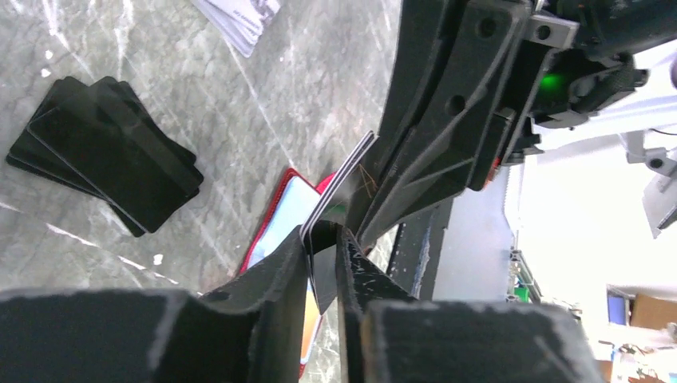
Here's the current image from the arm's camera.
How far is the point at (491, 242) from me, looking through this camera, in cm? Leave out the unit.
75.9
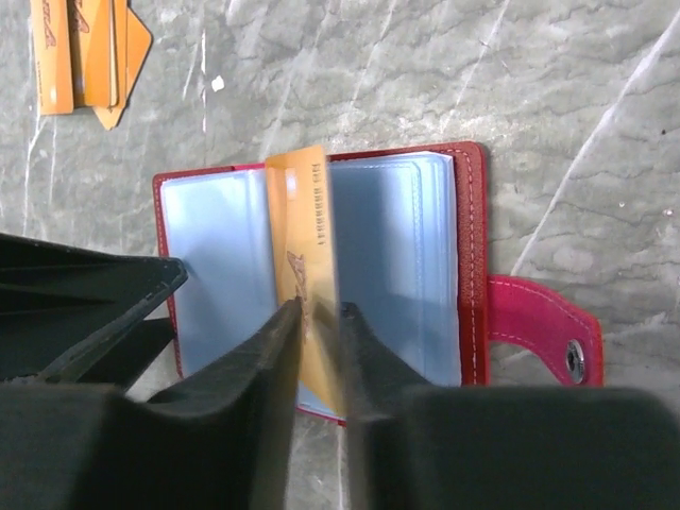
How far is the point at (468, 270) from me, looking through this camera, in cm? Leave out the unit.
14.1
